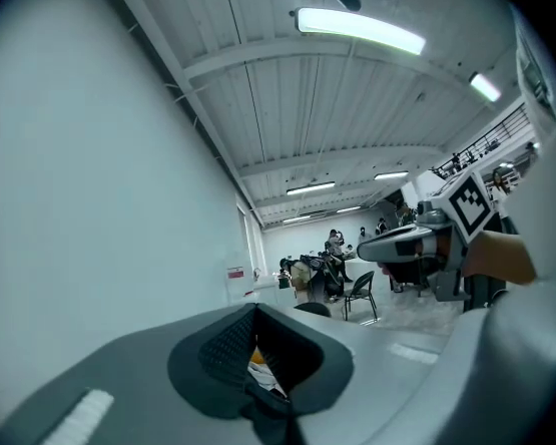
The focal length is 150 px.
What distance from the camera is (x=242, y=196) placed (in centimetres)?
394.7

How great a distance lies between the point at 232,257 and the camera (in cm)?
146.8

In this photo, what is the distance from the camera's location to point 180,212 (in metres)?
0.956

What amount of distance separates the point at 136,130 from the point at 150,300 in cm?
93.9

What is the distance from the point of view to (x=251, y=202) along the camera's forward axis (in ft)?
13.362

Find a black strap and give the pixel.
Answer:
[276,419]

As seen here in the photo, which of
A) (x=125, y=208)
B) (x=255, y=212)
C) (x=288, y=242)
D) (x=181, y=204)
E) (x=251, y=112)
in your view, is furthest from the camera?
(x=288, y=242)

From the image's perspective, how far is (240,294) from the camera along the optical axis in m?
1.361

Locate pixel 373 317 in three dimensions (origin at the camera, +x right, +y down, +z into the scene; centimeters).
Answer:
(149.3, 140.6, 189.8)

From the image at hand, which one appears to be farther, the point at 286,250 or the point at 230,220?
the point at 286,250

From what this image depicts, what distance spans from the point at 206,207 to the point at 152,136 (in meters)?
0.847

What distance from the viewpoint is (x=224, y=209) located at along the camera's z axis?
207.8cm

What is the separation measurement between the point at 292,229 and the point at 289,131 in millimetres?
3673

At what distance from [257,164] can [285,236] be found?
3.125 m

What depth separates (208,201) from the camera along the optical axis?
1545 mm

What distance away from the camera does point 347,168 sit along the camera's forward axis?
369.2cm

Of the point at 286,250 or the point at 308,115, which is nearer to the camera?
the point at 308,115

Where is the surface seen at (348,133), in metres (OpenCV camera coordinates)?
(1.285, -1.596, 2.454)
